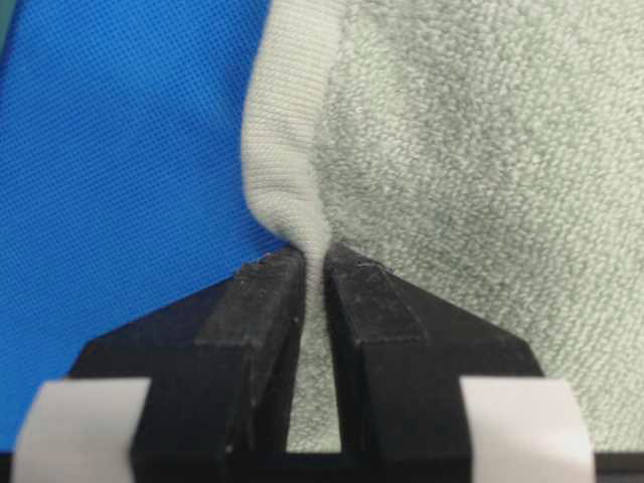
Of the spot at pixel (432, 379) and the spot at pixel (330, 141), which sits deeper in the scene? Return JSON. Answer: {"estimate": "spot at pixel (330, 141)"}
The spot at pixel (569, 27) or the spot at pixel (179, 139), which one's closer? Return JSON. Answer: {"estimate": "spot at pixel (569, 27)"}
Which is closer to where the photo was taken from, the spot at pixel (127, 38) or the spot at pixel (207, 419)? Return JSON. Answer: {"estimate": "spot at pixel (207, 419)"}
